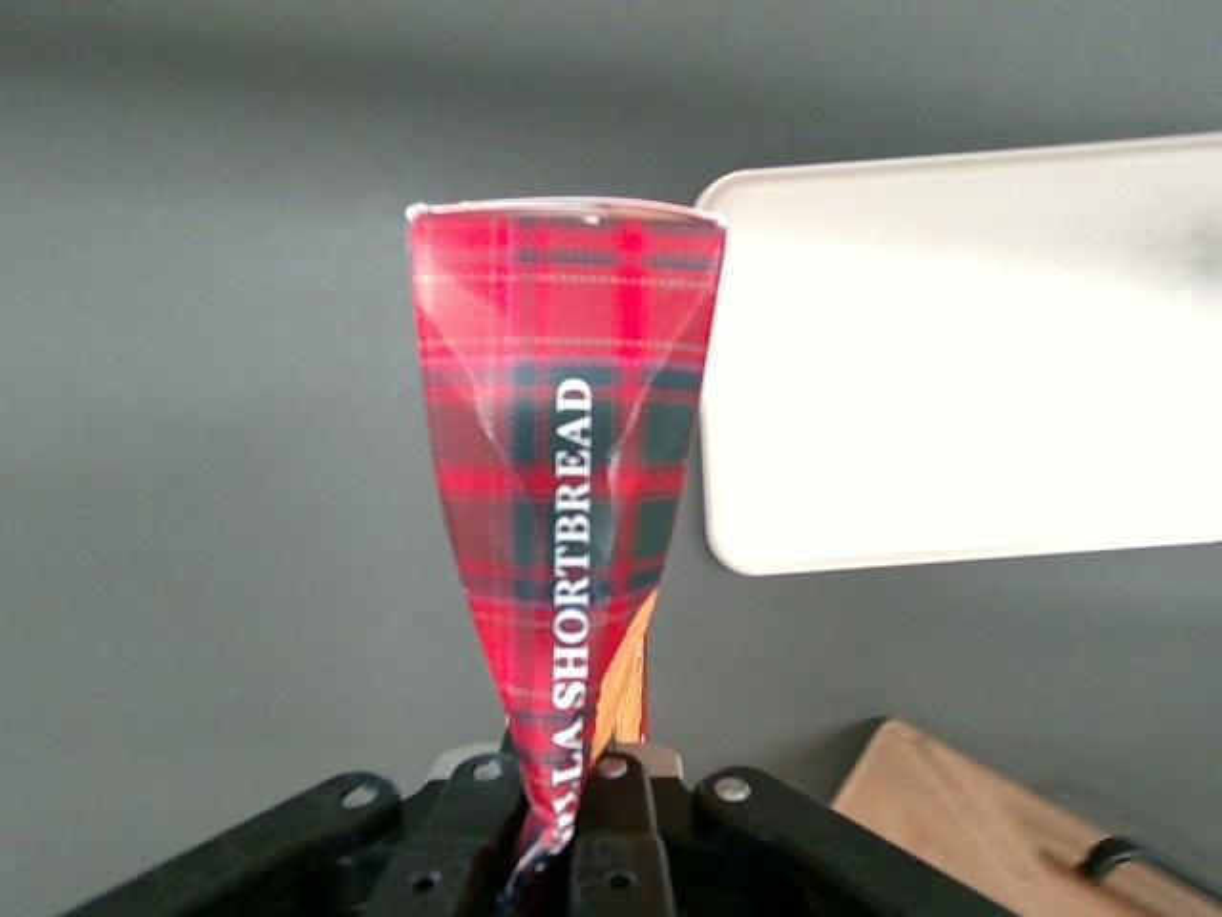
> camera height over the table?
The camera is at 50.5 centimetres.
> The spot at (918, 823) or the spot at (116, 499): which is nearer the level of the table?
It's the spot at (116, 499).
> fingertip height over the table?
The tips are 35.2 centimetres up.
